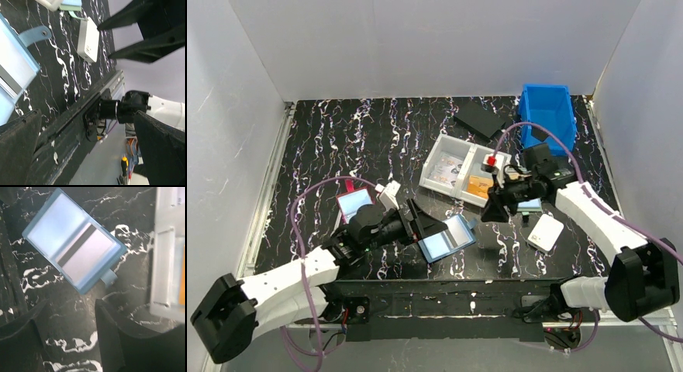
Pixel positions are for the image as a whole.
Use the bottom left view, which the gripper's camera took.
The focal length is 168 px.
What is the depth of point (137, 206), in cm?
25.7
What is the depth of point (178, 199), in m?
0.203
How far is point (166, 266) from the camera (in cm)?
20.3
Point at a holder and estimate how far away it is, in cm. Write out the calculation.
Location: (73, 248)
Endpoints: (38, 212), (114, 279)
Span in the image = √((114 - 38)² + (279 - 212)²) = 101 px
Real span ≈ 17.2 cm
Depth = focal length × real span / span in the image = 168 × 17.2 / 101 = 28.6 cm
